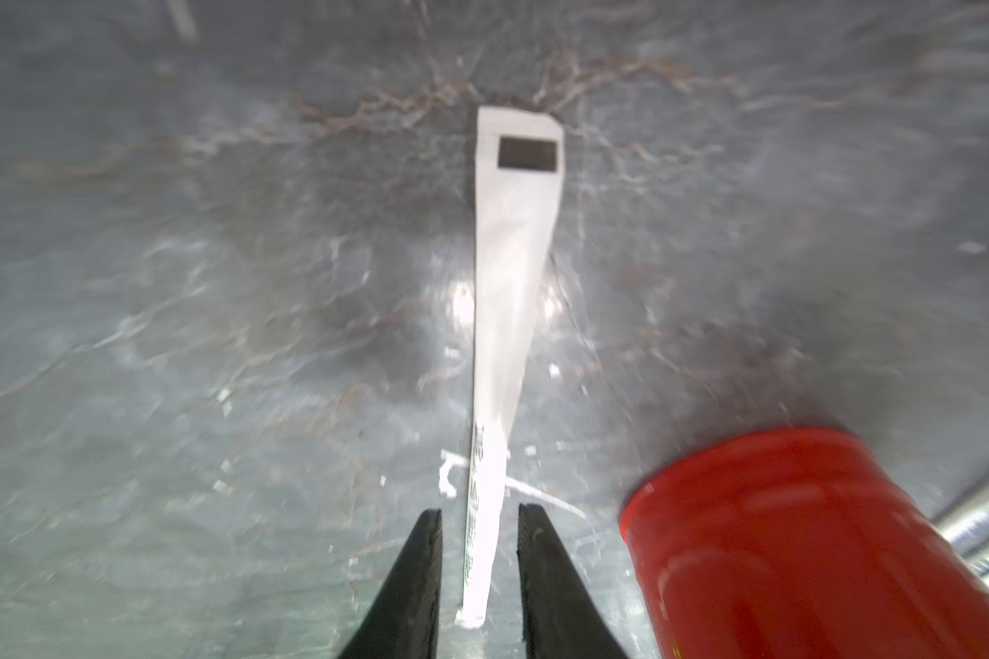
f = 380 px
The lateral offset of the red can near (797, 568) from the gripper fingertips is 3 in to the right.
